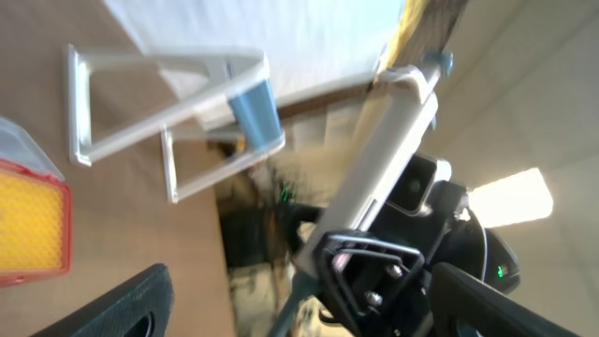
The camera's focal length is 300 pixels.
> Tool tip moves 40 cm along its heading. Still short of the stand at 172,117 afterwards?
No.
> Distance from the jaw tips to the pipette at 388,153 along the approach axis in centimeters? Reply in plain English.
The axial distance from the jaws to the pipette at 388,153 is 11.7 cm.
> Question for the scene: gripper goes 4.9 cm ahead in its facing direction — is the tip box at 30,220 still beyond it?
Yes.
